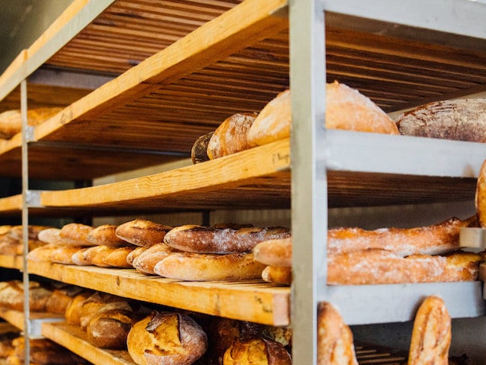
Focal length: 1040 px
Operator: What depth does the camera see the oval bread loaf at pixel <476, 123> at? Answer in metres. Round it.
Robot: 1.95 m
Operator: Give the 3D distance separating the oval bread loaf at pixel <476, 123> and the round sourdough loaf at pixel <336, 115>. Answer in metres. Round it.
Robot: 0.33 m
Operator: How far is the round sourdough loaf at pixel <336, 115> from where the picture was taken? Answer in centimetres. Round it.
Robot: 177 cm
